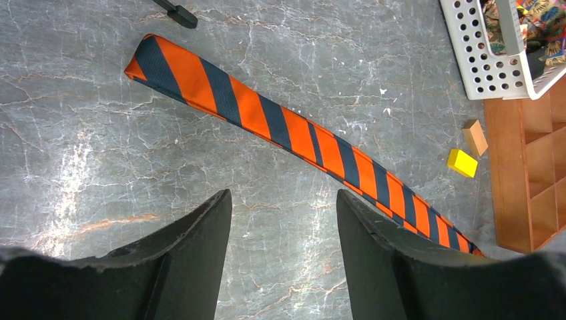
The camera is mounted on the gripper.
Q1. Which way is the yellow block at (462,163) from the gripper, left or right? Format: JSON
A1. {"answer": "right"}

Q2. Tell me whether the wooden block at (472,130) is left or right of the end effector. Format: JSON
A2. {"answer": "right"}

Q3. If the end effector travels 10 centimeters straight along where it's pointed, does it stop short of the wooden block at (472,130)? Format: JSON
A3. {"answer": true}

